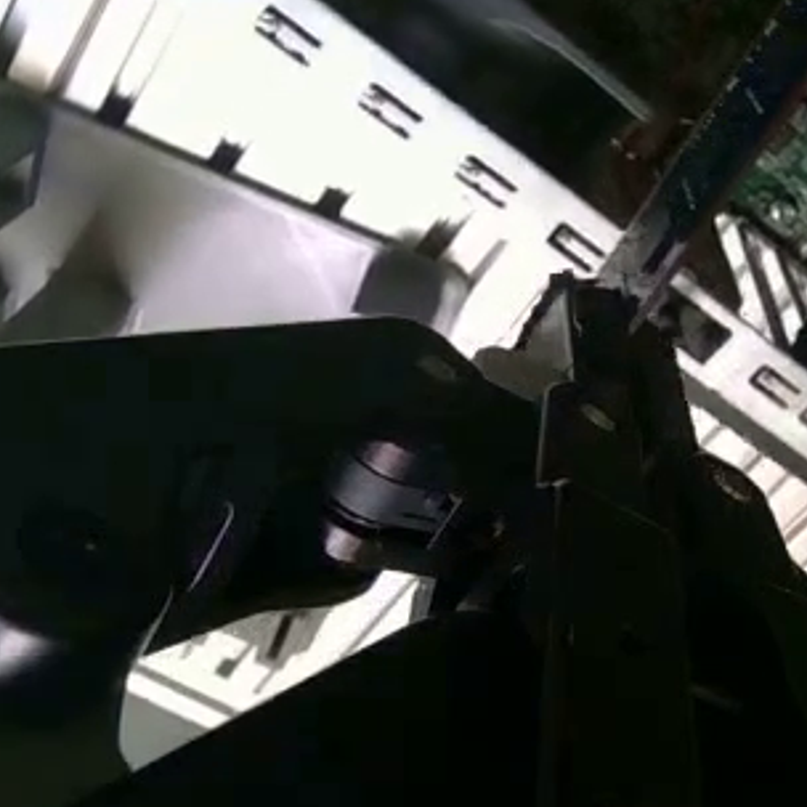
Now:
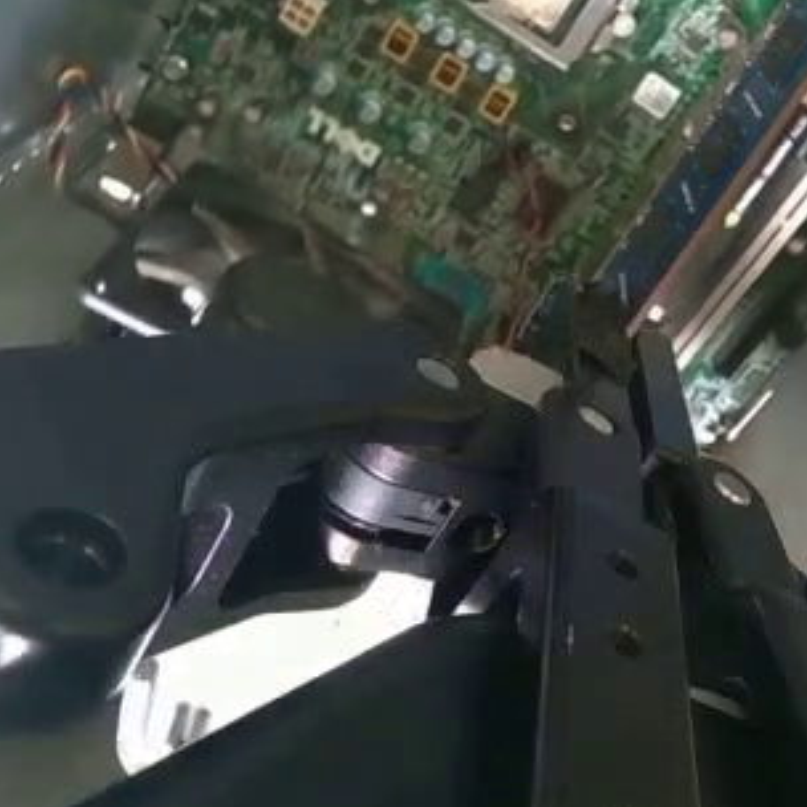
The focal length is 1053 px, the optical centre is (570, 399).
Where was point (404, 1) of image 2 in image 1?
out of view
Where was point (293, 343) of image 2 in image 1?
on the gripper
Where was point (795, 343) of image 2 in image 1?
out of view
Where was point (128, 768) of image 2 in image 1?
on the gripper
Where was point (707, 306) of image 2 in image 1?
out of view
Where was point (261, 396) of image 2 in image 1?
on the gripper
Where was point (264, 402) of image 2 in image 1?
on the gripper
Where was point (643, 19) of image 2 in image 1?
out of view
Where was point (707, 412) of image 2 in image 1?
out of view
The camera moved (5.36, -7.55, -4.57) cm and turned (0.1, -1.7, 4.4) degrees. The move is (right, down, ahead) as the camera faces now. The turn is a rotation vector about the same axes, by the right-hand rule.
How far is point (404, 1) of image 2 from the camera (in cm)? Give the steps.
In image 1: out of view, so can't triangulate
Estimated depth: about 33.6 cm
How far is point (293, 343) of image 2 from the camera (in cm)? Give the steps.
In image 1: it moves with the camera, so can't triangulate
Estimated depth: about 10.1 cm
